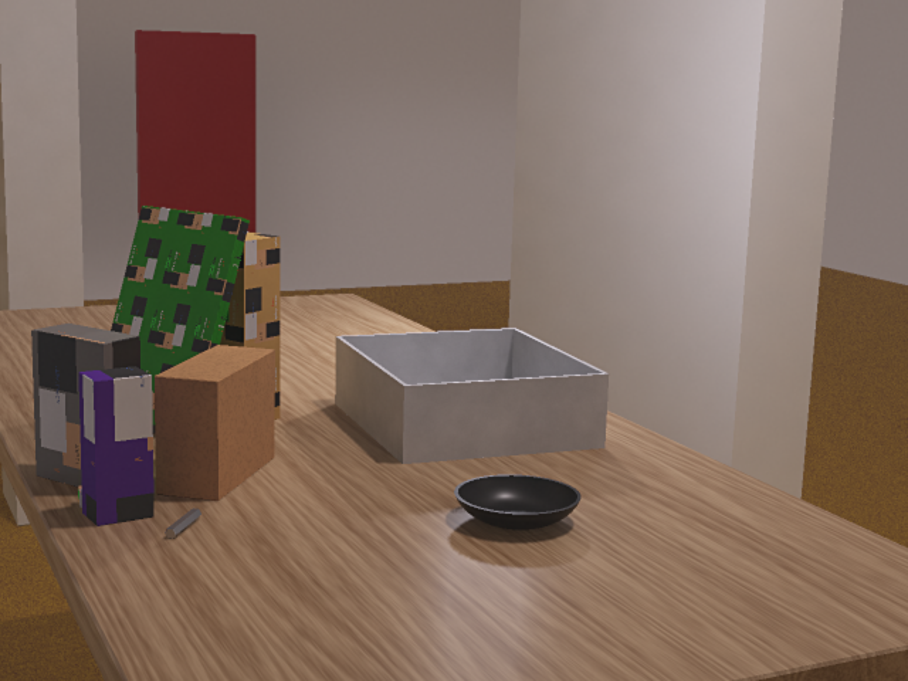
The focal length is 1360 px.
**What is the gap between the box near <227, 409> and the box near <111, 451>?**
2.8 centimeters

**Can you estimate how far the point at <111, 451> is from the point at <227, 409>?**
11.2 centimeters

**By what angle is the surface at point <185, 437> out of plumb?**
0 deg

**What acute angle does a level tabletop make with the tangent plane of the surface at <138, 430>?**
90 deg

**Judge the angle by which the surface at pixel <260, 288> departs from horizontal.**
90 deg

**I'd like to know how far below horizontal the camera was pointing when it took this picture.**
12 deg

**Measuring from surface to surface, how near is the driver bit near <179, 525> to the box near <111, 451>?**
2.7 centimeters

